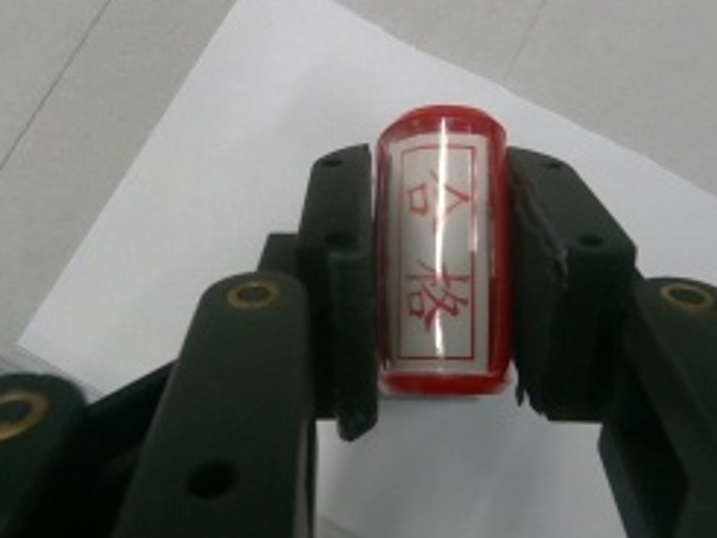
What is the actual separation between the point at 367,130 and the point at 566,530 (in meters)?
0.096

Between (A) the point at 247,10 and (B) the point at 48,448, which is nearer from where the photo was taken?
(B) the point at 48,448

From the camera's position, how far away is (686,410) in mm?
62

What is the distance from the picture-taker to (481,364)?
0.100 meters

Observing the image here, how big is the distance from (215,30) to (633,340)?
0.119 m

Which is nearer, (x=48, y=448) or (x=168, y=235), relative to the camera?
(x=48, y=448)

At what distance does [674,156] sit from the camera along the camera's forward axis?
0.145 metres

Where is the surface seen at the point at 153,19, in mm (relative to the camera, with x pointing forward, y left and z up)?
(150, 48, 59)

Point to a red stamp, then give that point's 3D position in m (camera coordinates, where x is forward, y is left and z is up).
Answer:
[440, 255], at (0.101, -0.013, 0.002)

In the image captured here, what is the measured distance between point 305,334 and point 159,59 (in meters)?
0.101

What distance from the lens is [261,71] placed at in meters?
0.147

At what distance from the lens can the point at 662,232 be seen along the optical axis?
0.140 meters

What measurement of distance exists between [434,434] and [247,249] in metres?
0.056

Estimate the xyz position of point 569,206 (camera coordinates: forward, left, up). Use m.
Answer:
(0.091, -0.031, 0.009)

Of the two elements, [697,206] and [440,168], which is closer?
[440,168]

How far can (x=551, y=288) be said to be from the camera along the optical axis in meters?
0.084

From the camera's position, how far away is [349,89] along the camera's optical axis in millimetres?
146

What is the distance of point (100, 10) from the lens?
15.1 cm
